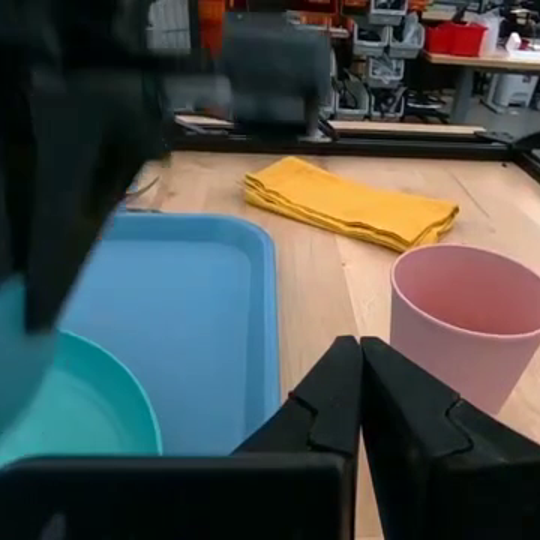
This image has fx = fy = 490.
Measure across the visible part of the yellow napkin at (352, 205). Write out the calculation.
Real span ≈ 23.5 cm
Opposite edges: (246, 175), (442, 232)
Span in the image = √((442 − 246)² + (232 − 175)²) = 204 px
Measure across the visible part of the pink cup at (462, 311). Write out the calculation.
Real span ≈ 7.9 cm
Opposite edges: (393, 267), (532, 356)
Span in the image = √((532 − 393)² + (356 − 267)²) = 165 px
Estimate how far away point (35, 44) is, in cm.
13.2
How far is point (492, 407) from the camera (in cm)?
24.5
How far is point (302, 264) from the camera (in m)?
0.449
